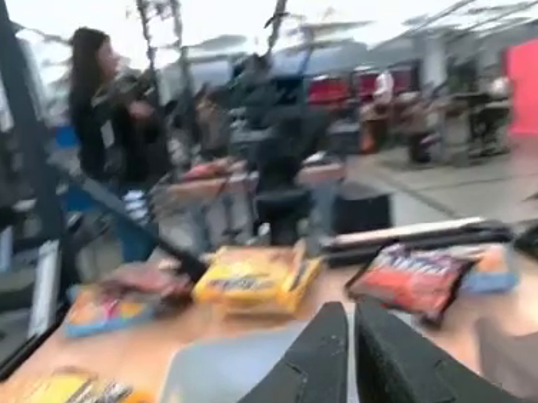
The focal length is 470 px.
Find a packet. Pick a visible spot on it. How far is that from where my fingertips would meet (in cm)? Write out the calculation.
Where the fingertips would meet: at (339, 329), depth ≈ 10.9 cm
Packet: at (408, 279), depth ≈ 56.9 cm
Forward = object depth − fingertip depth = 56.9 − 10.9 = 46.0 cm
Right of the fingertips ≈ 13.0 cm
Down from the fingertips ≈ 1.7 cm
Distance = √(forward² + right² + down²) = √(46.0² + 13.0² + 1.7²) = 47.8 cm
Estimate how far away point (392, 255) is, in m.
0.618
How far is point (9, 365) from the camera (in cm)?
57.6
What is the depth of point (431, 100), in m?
5.272
